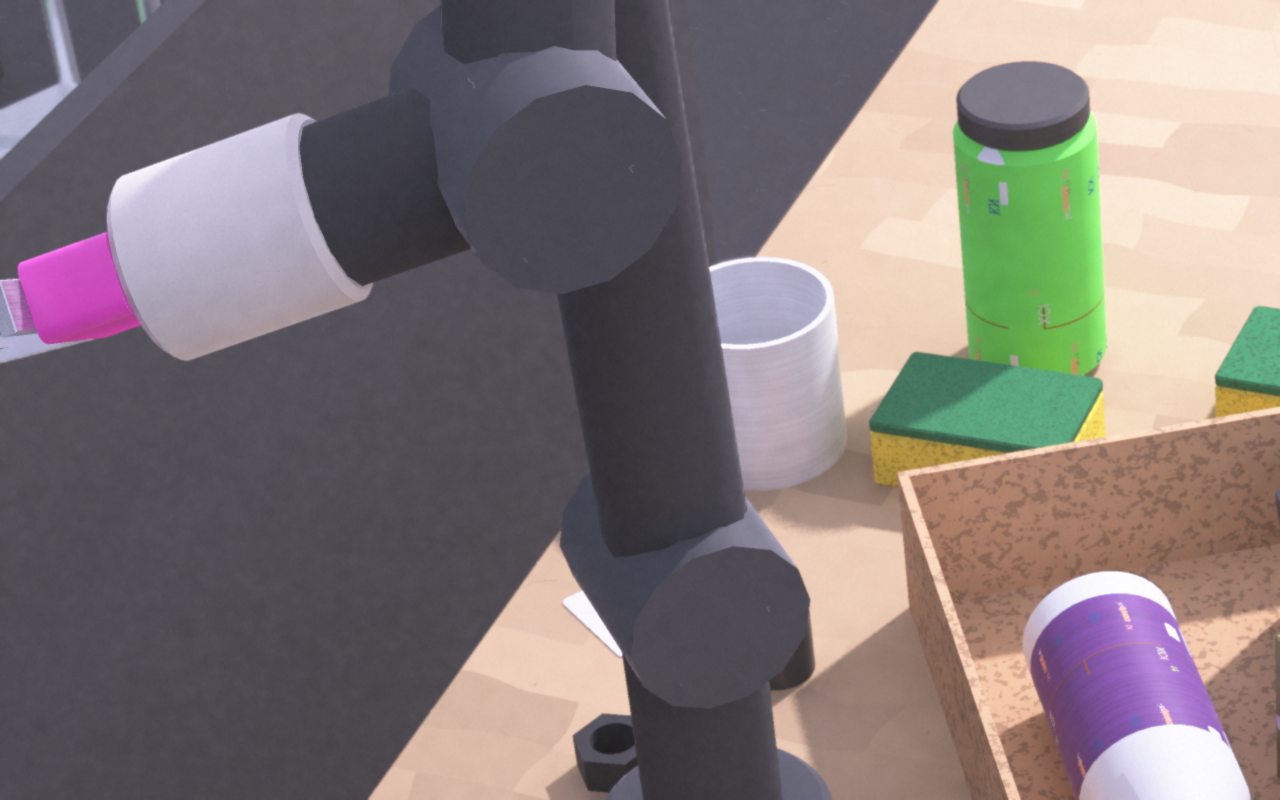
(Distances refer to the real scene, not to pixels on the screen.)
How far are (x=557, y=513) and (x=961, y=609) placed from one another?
624 millimetres

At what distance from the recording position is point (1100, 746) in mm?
1459

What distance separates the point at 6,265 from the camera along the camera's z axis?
1.633 metres

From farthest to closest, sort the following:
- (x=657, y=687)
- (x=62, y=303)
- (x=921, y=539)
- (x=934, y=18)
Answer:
(x=934, y=18) > (x=921, y=539) > (x=657, y=687) > (x=62, y=303)

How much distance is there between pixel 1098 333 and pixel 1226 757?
0.362 metres

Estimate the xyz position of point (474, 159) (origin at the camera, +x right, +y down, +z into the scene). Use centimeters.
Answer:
(-5.2, -7.5, 113.9)

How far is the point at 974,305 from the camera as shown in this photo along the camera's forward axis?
5.774 ft

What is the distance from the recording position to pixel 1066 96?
170.3cm

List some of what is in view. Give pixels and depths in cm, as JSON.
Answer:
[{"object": "sponge", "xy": [977, 413], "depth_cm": 169.8}, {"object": "nut", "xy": [603, 751], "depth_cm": 157.9}]

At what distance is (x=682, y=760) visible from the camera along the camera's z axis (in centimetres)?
144.1

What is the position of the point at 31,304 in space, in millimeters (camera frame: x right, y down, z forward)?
(-200, -31, 1199)

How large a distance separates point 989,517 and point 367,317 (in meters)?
0.466

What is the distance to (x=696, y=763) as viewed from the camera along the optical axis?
144.2 cm

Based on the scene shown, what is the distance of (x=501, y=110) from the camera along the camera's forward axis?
1.140 meters

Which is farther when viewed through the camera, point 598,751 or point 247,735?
point 247,735

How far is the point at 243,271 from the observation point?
118.3cm

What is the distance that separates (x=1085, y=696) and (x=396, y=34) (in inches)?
25.11

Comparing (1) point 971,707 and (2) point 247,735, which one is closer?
(1) point 971,707
